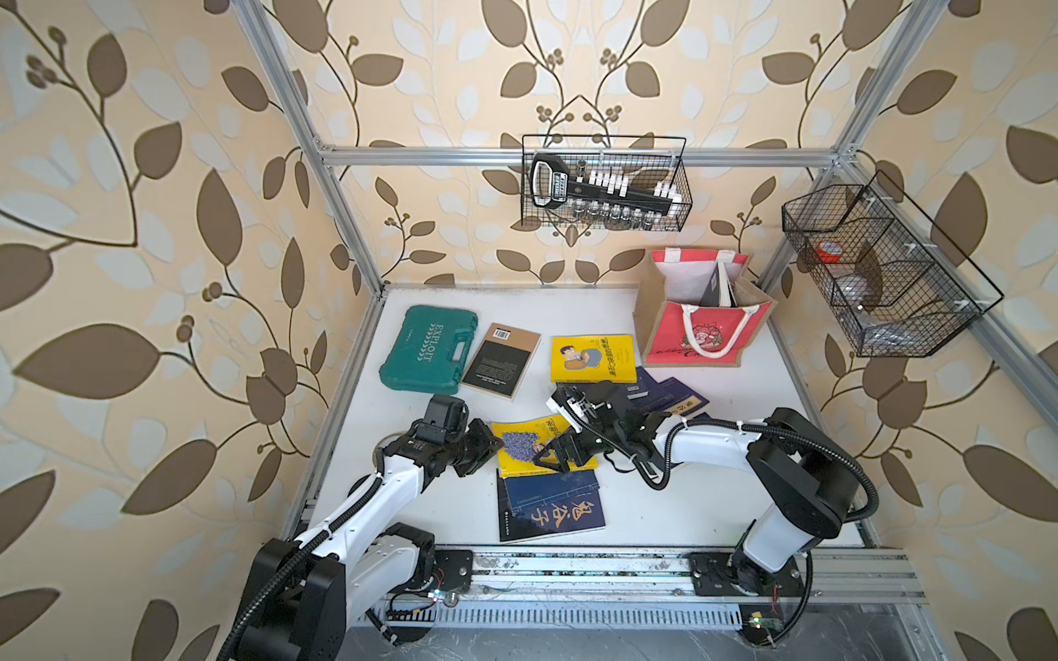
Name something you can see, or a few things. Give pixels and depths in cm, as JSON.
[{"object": "yellow cartoon man book", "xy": [575, 358], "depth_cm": 102.4}, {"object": "black and white large book", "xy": [721, 292], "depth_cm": 92.2}, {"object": "green plastic tool case", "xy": [429, 353], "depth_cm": 100.8}, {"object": "red and burlap canvas bag", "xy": [700, 307], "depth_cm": 86.7}, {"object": "navy book under yellow book", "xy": [644, 391], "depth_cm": 95.1}, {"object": "brown and black book", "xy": [498, 368], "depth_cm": 102.3}]
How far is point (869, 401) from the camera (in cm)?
86.3
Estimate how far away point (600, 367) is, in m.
1.006
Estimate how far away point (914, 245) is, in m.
0.712
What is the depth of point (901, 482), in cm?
78.1
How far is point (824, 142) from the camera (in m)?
0.915
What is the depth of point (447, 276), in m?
1.226
